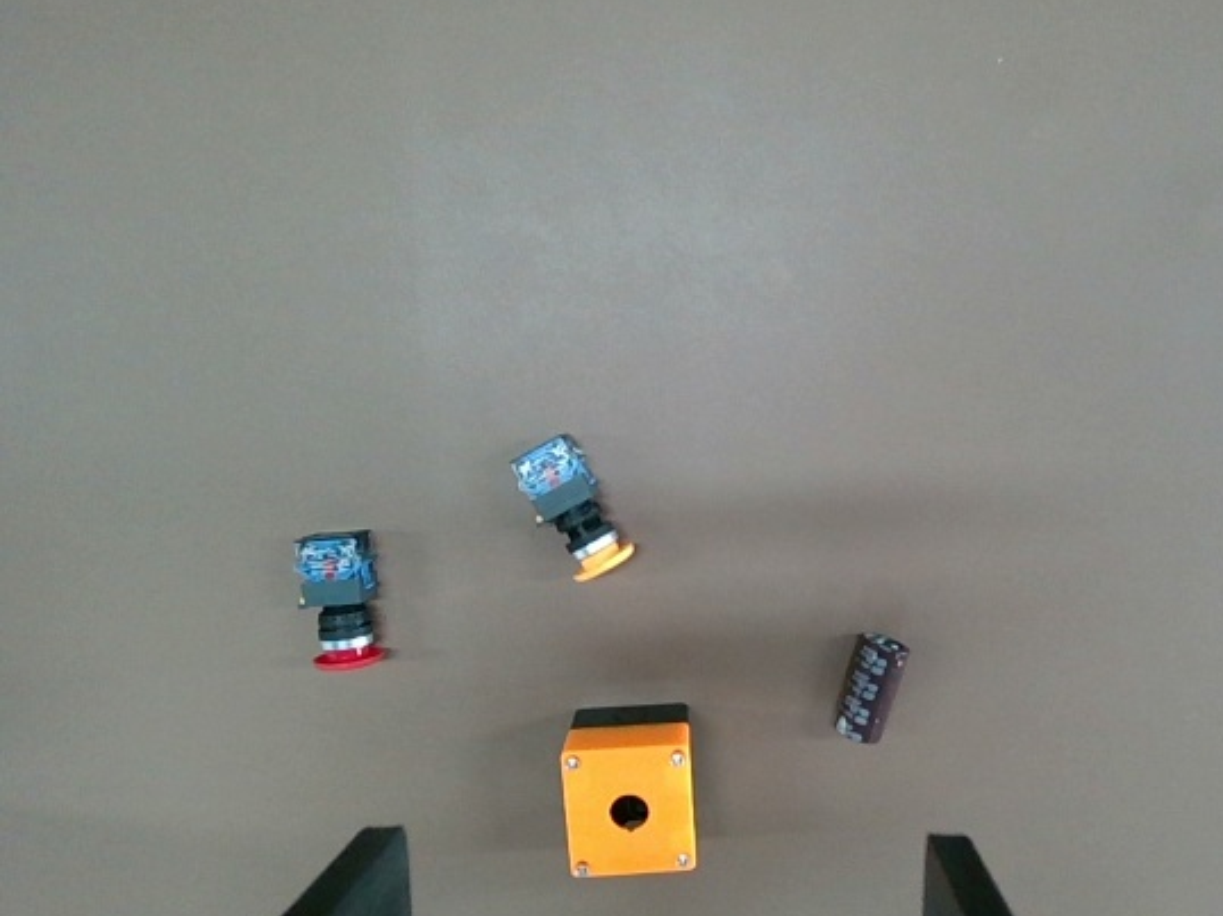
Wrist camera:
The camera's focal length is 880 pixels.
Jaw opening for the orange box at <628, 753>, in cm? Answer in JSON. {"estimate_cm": 7.1}
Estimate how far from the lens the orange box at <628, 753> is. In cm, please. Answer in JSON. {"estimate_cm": 49.0}
